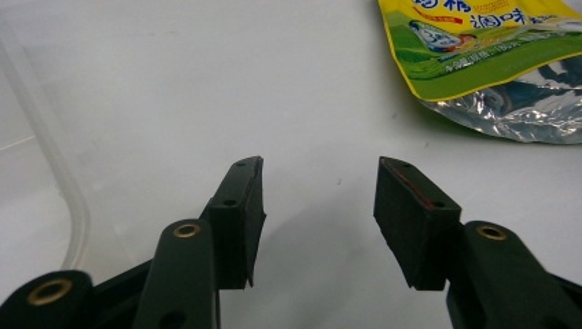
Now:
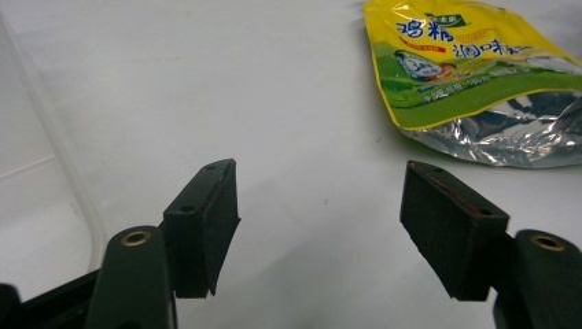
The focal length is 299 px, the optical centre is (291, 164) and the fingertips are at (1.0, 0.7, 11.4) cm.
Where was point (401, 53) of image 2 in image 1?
[415, 23]
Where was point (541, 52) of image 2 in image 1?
[570, 19]
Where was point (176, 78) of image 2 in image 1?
[174, 54]
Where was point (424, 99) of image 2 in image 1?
[446, 69]
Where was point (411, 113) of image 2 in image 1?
[431, 84]
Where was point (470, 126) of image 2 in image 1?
[494, 99]
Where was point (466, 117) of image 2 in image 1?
[493, 87]
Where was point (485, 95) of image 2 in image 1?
[516, 61]
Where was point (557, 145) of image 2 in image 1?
out of view
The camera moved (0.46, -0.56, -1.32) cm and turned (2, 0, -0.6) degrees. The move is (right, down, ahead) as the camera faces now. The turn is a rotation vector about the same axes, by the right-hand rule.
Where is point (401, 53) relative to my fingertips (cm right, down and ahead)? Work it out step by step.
In image 1: (415, 23)
Lens distortion: small
With the camera's turn undone = (415, 23) rotated by (-2, 0, 0.6) degrees = (414, 37)
Parallax in y = 37 − 53 = -16 px
Pixels from centre = 37 − 164 = -127 px
Depth = (focal length × move down − pixels from centre × move ahead) ÷ parallax = (299 × (-0.56) − (-127) × (-1.32)) ÷ (-16) = (-167.44 − 167.64) ÷ (-16) = -335.08 ÷ (-16) = 20.9 cm
Right of the camera ≈ 7.8 cm
Down from the camera ≈ -7.9 cm
From the fingertips = (right, down, depth) − fingertips = (7.8, -7.9, 20.9) − (1.0, 0.7, 11.4) = (6.8, -8.6, 9.5) cm
If I closed now, would that point be between the fingertips? no
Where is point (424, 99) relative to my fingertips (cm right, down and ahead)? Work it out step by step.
In image 1: (446, 69)
Lens distortion: small
With the camera's turn undone = (446, 69) rotated by (-2, 0, 0.6) degrees = (445, 82)
Parallax in x = 445 − 424 = 21 px
Pixels from centre = 445 − 291 = 154 px
Depth = (focal length × move right − pixels from centre × move ahead) ÷ parallax = (299 × 0.46 − 154 × (-1.32)) ÷ 21 = (137.54 − (-203.28)) ÷ 21 = 340.82 ÷ 21 = 16.2 cm
Right of the camera = (x − centre x) × depth ÷ focal length = (424 − 291) × 16.2 ÷ 299 = 7.2 cm
Down from the camera = (y − centre y) × depth ÷ focal length = (99 − 164) × 16.2 ÷ 299 = -3.5 cm
From the fingertips = (right, down, depth) − fingertips = (7.2, -3.5, 16.2) − (1.0, 0.7, 11.4) = (6.2, -4.2, 4.8) cm
If I closed now, would that point be between the fingertips? no
